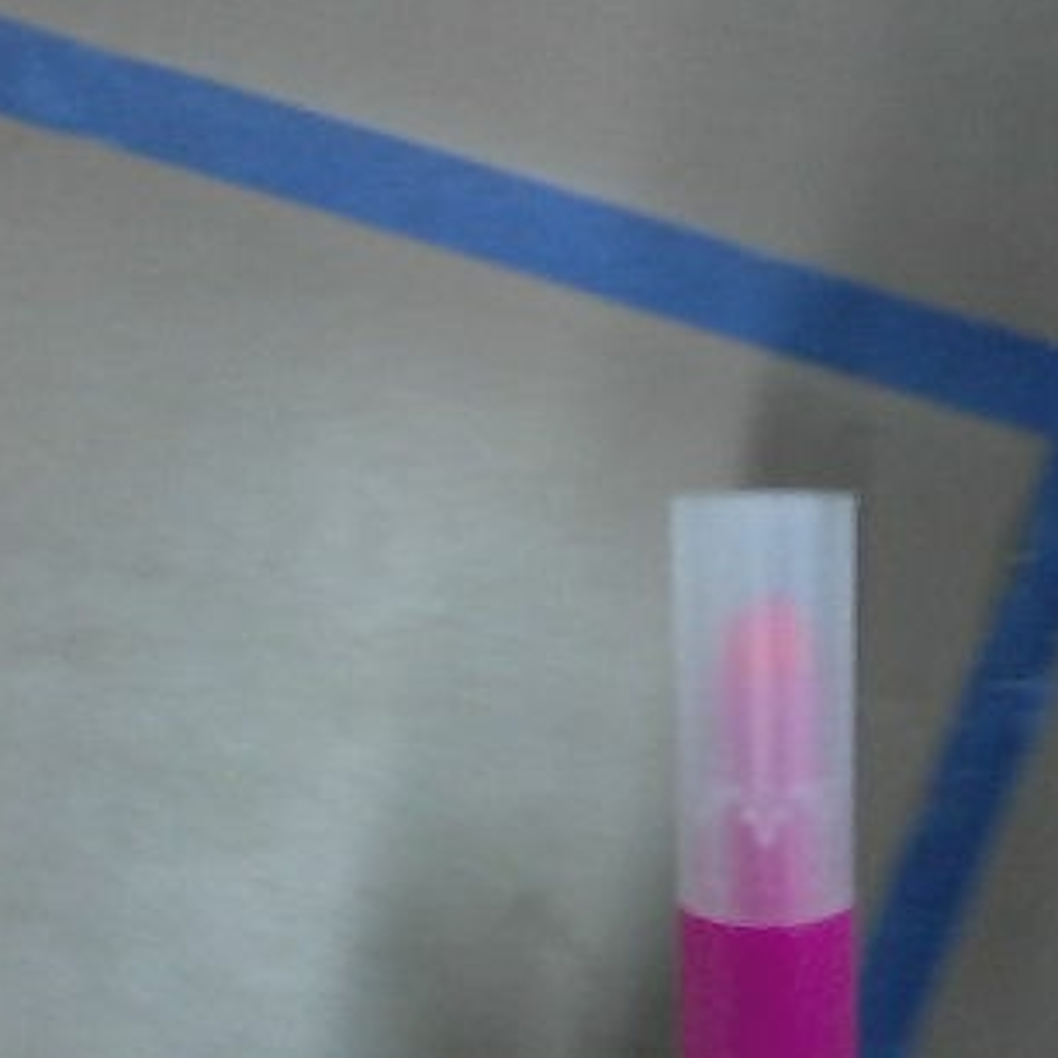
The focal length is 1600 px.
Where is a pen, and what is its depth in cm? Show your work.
Pixel: (762, 558)
Endpoints: (682, 1018), (852, 1017)
Size in the image = sqrt((852 - 682)**2 + (1018 - 1017)**2) = 170 px
True size ~ 1.5 cm
Distance from the camera = focal length * true size / size in the image = 1600 * 1.5 / 170 = 14.1 cm
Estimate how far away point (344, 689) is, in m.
0.184
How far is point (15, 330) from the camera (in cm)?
17.9
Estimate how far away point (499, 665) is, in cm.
18.5
